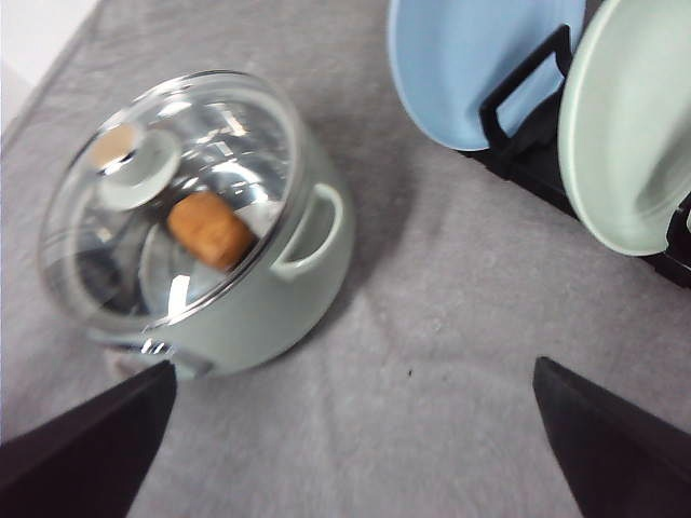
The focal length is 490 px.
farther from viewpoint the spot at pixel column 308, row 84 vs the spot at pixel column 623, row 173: The spot at pixel column 308, row 84
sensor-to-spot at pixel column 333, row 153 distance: 534 mm
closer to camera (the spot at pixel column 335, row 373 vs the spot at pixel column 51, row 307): The spot at pixel column 335, row 373
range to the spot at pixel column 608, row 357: 358 mm
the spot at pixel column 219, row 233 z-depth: 411 mm
